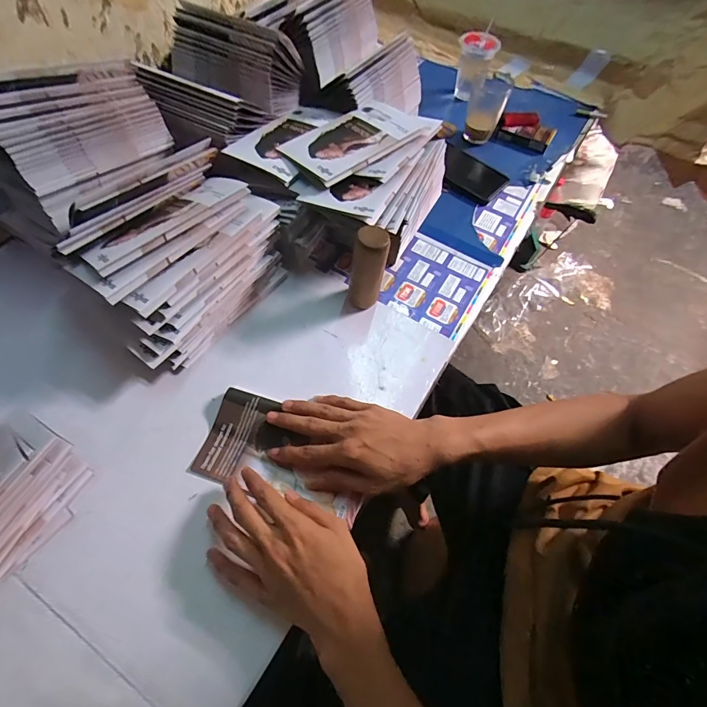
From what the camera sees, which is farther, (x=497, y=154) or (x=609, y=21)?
(x=609, y=21)

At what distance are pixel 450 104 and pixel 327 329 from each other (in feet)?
1.893

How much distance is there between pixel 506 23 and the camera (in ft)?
2.755

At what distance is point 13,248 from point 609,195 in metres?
2.181

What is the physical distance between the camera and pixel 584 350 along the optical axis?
1.406 meters

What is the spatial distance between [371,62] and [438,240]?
0.263m

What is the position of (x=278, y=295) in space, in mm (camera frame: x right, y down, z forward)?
(-100, -77, 506)

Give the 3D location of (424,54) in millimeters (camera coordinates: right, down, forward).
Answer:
(151, -639, 818)

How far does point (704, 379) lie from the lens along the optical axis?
1.074ft

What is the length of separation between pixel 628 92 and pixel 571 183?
832 mm

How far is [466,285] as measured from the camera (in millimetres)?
532

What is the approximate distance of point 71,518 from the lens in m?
0.368

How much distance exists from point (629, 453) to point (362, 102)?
54.6 centimetres

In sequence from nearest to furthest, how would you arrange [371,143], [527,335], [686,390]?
[686,390] < [371,143] < [527,335]

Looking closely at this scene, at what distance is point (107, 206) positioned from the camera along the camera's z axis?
39.9 centimetres

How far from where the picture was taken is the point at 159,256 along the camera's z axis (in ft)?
1.267

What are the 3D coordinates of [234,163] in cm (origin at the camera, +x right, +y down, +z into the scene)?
(-14.9, -23.6, 47.6)

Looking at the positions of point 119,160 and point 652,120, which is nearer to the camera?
point 119,160

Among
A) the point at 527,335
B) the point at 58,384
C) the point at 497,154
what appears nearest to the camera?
the point at 58,384

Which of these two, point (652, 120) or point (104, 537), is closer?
point (104, 537)

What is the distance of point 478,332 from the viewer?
4.639 feet

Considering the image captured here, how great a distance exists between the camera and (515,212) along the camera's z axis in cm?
60.2

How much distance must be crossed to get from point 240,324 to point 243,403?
111mm
